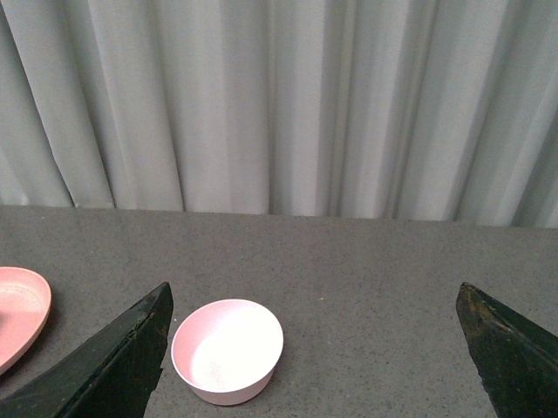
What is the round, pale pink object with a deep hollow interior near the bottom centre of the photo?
A bowl

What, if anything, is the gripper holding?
Nothing

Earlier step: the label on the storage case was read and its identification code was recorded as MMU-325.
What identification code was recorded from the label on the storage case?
The recorded identification code was MMU-325.

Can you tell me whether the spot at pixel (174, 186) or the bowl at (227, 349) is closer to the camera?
The bowl at (227, 349).

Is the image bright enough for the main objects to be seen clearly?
Yes, the lighting is sufficient for the main objects to be seen clearly.

